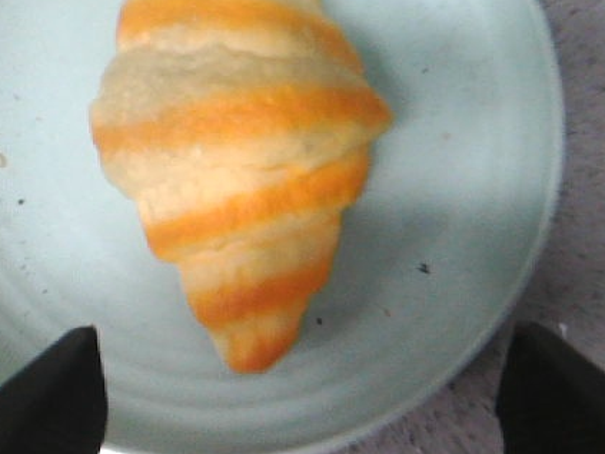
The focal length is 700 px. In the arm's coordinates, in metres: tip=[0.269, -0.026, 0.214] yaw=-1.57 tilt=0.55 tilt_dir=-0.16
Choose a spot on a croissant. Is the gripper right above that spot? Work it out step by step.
Croissant: at (239, 116)
Going straight down, the gripper lands at: (292, 355)
Error right in the picture ≈ -0.013 m
Error up in the picture ≈ 0.058 m
Picture right, in the arm's axes = (cos(yaw), sin(yaw)) = (cos(-1.57), sin(-1.57)) = (0.001, -1.000)
Picture up, in the arm's axes = (-sin(yaw), cos(yaw)) = (1.000, 0.001)
Move = error right × picture right + error up × picture up = -0.013 × (0.001, -1.000) + 0.058 × (1.000, 0.001) = (0.058, 0.013) m
New position = tip + move = (0.269, -0.026) + (0.058, 0.013) = (0.327, -0.013) m
Distance to move = √(0.058² + 0.013²) = 0.059 m
Lined up (within 0.02 m)? 0.059 ≥ 0.02, so no
